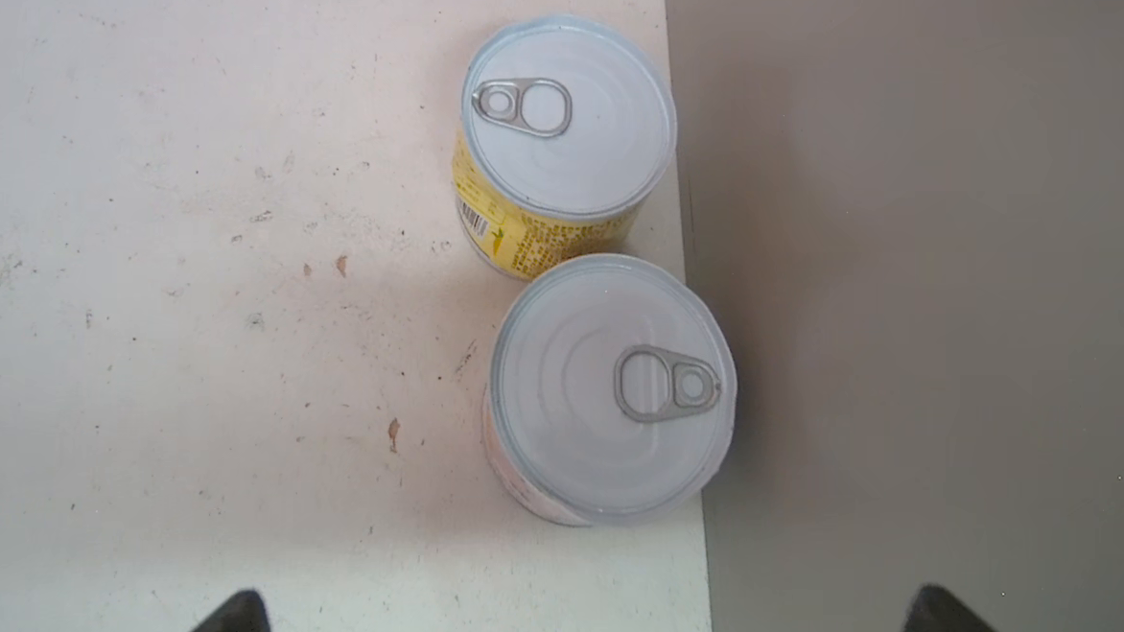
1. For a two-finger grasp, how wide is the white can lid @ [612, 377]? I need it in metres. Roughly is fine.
0.07 metres
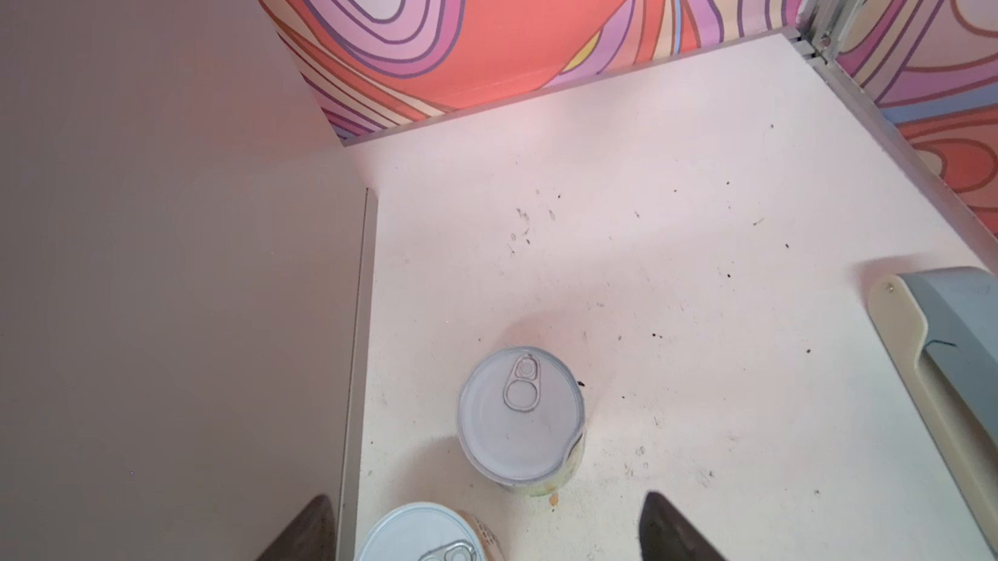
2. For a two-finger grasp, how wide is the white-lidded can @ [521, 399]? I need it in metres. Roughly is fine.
0.07 metres
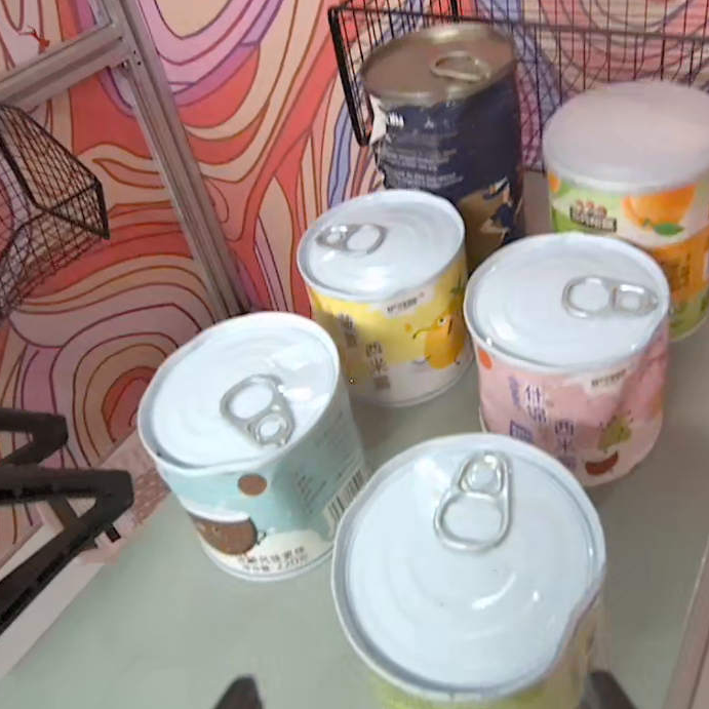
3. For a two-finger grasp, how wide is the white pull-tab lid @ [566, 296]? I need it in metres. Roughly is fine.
0.07 metres
